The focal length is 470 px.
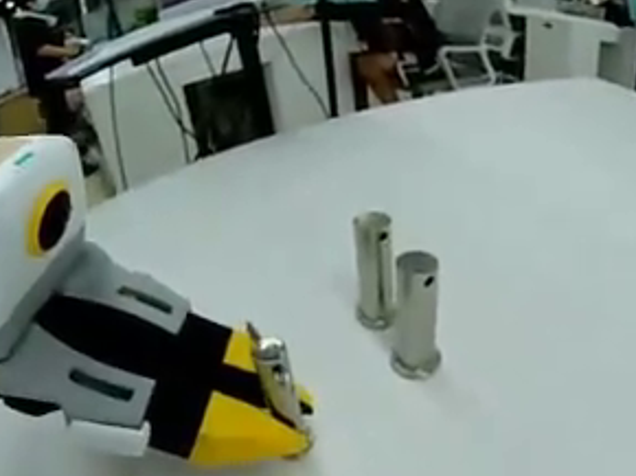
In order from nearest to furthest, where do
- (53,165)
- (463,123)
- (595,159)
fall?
(53,165), (595,159), (463,123)

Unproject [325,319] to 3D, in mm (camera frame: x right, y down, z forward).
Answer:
(5, 48, 272)

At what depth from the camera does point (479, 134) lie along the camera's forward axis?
0.523 metres

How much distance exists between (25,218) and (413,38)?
7.325 feet

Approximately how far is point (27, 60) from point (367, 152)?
3.183m

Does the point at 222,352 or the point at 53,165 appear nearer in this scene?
the point at 53,165

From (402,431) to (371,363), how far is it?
4.7 cm

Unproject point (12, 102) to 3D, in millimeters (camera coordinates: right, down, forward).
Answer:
(-2885, -1519, 3672)

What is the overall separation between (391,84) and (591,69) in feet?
6.462

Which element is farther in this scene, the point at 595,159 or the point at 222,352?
the point at 595,159

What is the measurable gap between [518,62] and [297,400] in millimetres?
3695

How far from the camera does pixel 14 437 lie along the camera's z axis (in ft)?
0.712

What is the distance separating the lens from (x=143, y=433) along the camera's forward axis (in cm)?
14.6

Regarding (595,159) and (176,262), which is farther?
(595,159)

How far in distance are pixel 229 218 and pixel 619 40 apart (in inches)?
152.36

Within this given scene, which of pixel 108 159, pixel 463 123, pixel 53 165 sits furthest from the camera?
pixel 108 159

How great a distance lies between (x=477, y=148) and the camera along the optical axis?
1.595ft

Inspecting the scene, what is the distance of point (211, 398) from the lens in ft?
0.542

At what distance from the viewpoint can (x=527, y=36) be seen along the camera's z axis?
302.8 centimetres

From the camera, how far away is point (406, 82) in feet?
6.920

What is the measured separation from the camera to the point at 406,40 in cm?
206.6

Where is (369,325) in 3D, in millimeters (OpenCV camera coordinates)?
(29, 49, 259)

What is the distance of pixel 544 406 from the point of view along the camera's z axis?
19.7 centimetres
